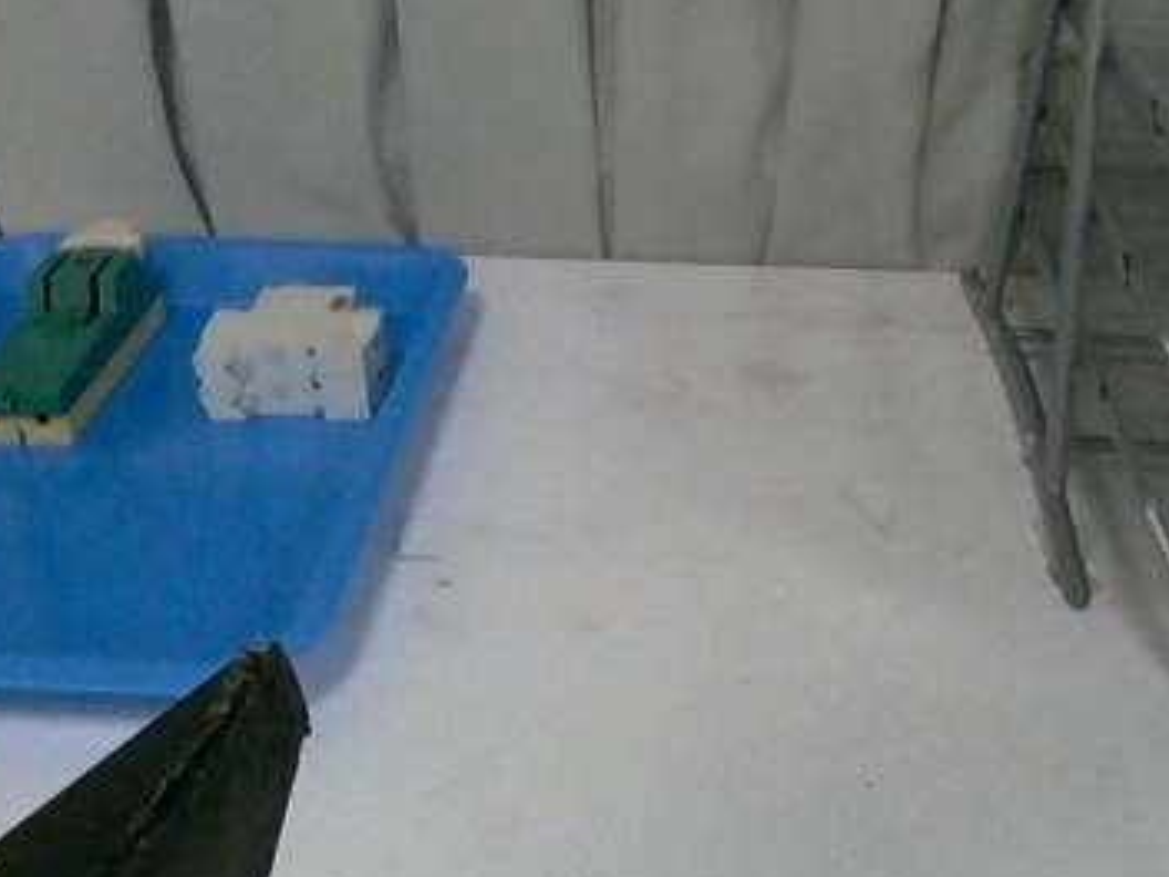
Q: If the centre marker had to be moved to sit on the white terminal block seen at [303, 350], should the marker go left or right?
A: left
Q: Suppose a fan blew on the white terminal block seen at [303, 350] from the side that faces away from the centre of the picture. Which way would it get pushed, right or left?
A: right
